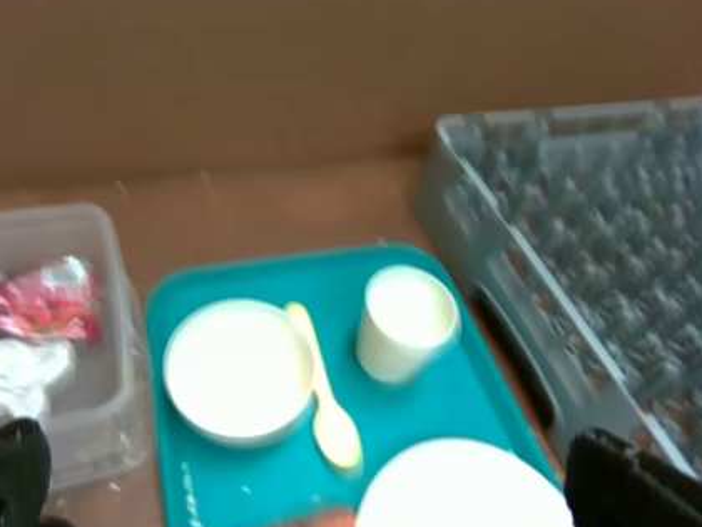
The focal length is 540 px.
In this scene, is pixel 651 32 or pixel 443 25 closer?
pixel 443 25

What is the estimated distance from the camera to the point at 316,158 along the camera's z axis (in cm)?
66.9

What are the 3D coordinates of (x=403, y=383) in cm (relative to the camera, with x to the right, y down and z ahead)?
(4.6, 10.8, 49.4)

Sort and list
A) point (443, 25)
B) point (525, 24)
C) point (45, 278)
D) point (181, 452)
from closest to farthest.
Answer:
point (181, 452) → point (45, 278) → point (443, 25) → point (525, 24)

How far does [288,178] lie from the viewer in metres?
0.646

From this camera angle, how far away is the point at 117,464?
0.396m

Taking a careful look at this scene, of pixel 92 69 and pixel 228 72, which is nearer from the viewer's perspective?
pixel 92 69

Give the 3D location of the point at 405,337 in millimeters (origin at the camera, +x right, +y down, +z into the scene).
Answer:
(45, 62, 469)

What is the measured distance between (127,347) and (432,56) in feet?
1.481

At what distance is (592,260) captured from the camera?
0.628m

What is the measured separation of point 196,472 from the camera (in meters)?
0.406

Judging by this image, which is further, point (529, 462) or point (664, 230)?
point (664, 230)

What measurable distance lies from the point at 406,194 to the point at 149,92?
31.7 centimetres

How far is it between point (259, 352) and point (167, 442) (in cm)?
10.5

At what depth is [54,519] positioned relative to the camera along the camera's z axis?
0.337 meters

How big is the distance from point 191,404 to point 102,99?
31.0cm

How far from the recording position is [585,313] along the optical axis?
22.59 inches

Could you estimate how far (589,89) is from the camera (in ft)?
2.439

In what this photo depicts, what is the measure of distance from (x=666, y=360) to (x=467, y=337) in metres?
0.188

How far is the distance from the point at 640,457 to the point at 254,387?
0.391m

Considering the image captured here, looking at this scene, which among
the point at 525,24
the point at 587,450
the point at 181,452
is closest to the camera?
the point at 587,450

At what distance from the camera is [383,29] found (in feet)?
1.835

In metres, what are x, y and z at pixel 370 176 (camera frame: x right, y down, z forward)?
(0.022, -0.108, 0.678)
